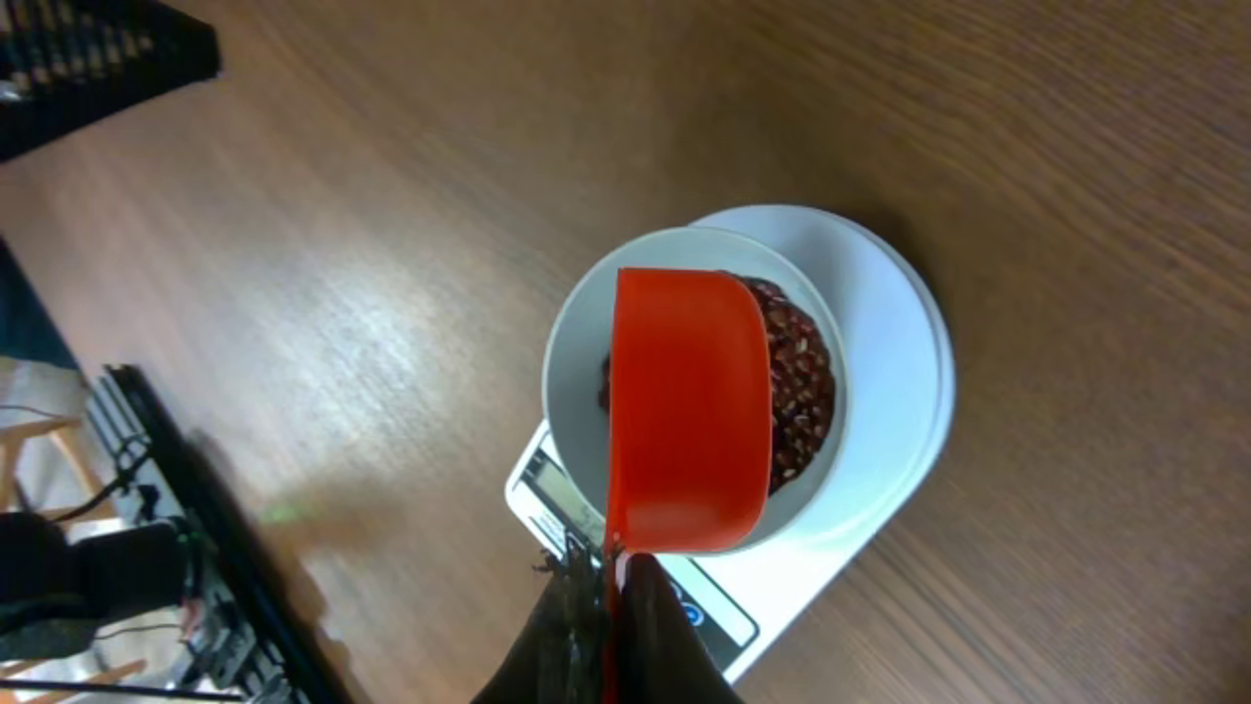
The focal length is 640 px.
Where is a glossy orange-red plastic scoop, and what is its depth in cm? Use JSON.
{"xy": [689, 401], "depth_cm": 10.5}
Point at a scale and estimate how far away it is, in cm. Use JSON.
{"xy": [745, 589], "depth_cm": 28.3}
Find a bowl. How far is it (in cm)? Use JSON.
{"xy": [685, 247], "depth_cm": 24.1}
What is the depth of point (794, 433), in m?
0.247
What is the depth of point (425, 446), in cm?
40.3
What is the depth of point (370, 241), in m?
0.429
